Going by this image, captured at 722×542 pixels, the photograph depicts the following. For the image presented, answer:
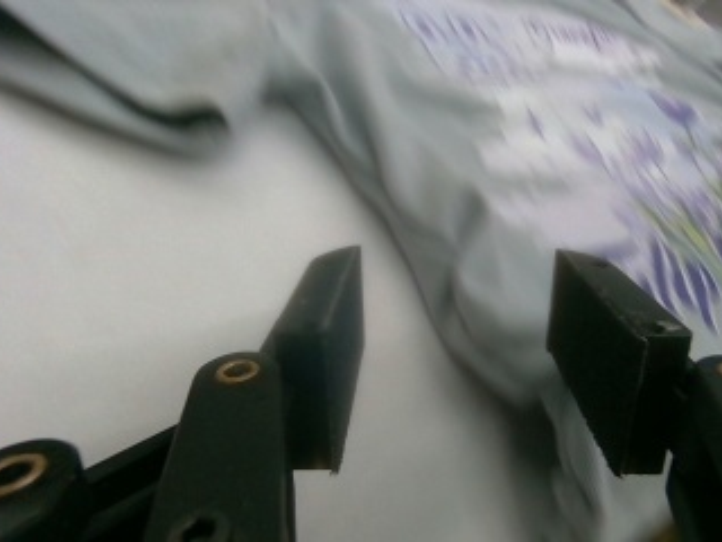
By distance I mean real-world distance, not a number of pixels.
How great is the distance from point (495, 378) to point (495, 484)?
0.086ft

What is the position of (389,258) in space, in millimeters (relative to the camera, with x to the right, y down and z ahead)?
(9, -4, 154)

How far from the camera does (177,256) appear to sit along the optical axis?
0.130 m

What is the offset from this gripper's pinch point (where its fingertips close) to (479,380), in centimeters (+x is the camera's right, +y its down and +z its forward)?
(1.0, 2.2, 1.7)

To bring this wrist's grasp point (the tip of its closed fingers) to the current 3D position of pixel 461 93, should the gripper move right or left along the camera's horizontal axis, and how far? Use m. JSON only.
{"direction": "right", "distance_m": 0.022}

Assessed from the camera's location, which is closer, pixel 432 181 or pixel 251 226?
pixel 251 226

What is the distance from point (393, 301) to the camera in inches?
5.59

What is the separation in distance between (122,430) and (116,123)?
0.298ft

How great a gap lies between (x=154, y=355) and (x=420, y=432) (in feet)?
0.212

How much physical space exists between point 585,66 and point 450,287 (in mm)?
217

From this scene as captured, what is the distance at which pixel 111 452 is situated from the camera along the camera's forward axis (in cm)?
10.0

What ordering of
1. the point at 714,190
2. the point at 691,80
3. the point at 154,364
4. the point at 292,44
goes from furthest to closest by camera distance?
the point at 691,80 > the point at 714,190 > the point at 292,44 > the point at 154,364

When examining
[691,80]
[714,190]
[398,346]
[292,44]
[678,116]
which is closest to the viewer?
[398,346]

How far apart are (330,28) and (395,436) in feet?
0.528

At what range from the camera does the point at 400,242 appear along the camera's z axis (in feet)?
0.519

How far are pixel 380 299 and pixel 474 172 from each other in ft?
0.220

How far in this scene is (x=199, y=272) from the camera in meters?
0.129

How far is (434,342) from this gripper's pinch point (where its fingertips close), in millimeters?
29

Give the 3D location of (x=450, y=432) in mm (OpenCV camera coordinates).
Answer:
(23, 41, 123)

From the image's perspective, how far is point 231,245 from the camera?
0.137 m

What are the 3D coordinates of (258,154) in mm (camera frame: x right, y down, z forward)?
(-33, -38, 162)

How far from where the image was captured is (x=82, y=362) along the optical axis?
108 millimetres

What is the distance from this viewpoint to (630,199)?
209 millimetres

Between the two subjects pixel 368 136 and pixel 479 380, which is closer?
pixel 479 380

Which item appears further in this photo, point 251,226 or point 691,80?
point 691,80

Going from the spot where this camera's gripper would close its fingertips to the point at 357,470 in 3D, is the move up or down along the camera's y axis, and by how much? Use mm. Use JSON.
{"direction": "down", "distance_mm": 38}

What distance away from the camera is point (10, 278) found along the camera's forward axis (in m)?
0.114
